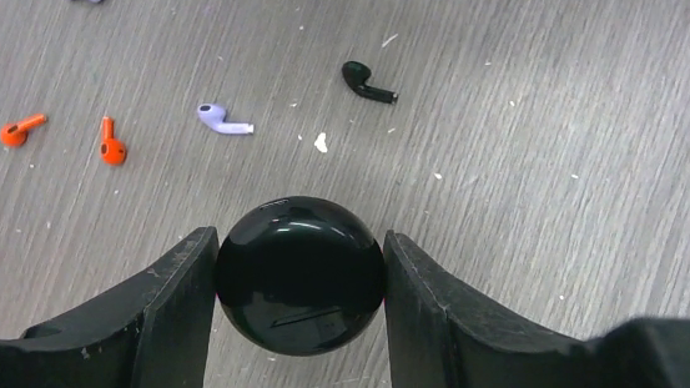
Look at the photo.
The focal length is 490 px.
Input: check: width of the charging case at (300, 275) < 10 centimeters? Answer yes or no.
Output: yes
